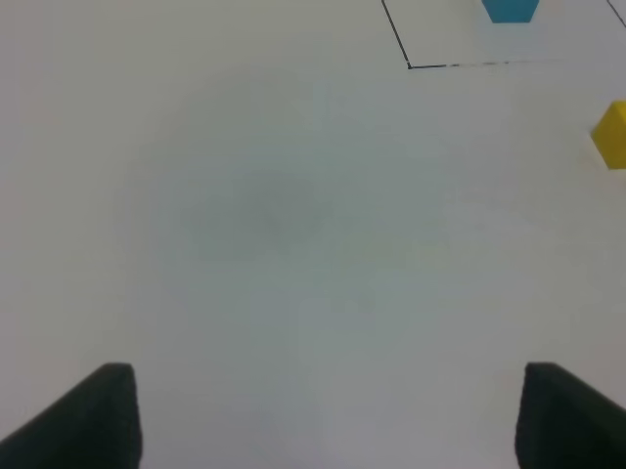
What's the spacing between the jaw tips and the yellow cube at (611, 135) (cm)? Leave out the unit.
42.6
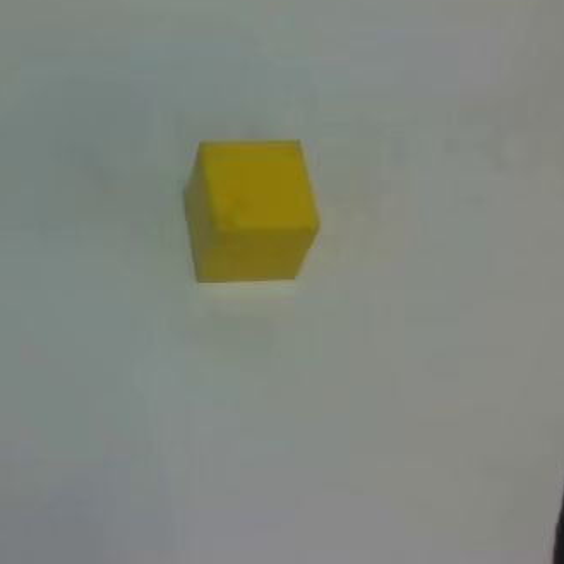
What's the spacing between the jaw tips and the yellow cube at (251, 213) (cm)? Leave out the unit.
25.5
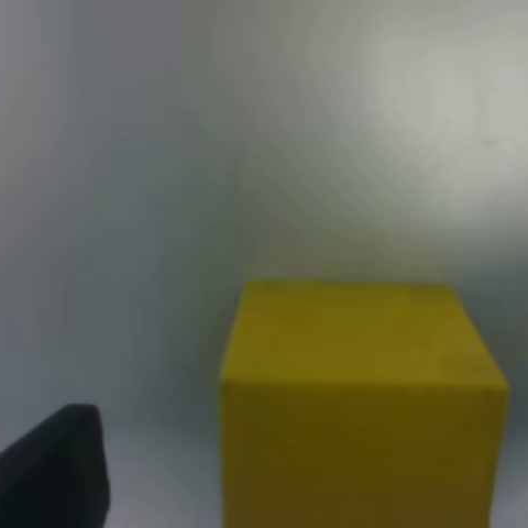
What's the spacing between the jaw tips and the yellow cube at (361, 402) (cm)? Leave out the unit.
3.0
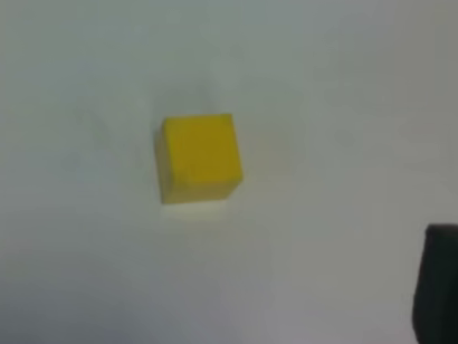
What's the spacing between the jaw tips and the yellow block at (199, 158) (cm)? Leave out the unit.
24.5
